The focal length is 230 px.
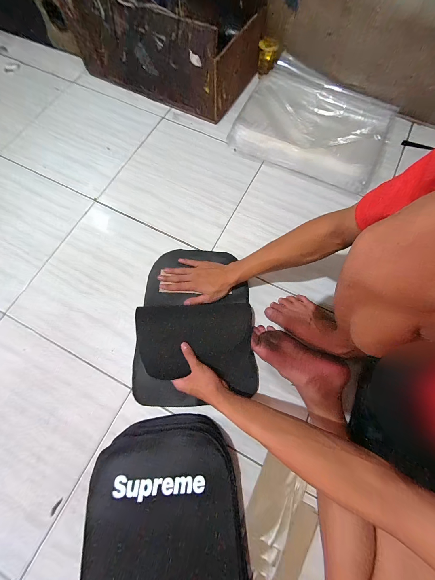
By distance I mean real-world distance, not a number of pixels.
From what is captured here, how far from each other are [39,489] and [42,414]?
141 millimetres

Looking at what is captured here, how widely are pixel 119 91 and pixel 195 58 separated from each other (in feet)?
1.162

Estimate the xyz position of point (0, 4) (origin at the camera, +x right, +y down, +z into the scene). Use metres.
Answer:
(-0.751, -0.989, 0.795)

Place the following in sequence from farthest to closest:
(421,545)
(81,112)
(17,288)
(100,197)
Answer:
(81,112) → (100,197) → (17,288) → (421,545)

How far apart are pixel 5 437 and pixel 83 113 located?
0.988 meters

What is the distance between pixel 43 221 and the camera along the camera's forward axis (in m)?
0.658

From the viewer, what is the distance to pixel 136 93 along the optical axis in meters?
0.841

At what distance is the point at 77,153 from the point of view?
75.4 centimetres

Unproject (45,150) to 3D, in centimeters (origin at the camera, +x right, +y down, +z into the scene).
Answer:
(-56.6, -45.9, 75.4)

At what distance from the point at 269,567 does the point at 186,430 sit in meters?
0.289

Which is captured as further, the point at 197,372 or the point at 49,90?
the point at 49,90

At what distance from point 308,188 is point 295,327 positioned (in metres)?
0.441

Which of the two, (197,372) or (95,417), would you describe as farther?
(95,417)

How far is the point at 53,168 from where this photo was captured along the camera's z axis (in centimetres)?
73.3

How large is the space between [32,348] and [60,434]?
0.212m

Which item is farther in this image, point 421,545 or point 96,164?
point 96,164

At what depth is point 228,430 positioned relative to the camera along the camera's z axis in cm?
52.4

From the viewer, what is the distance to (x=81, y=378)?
21.43 inches

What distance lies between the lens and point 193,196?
71.0 cm

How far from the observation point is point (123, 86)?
0.847 m

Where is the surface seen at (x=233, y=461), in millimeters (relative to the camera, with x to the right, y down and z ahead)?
(35, 367, 491)

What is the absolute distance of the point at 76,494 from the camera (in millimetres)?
466

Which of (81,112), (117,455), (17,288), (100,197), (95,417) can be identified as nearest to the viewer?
(117,455)
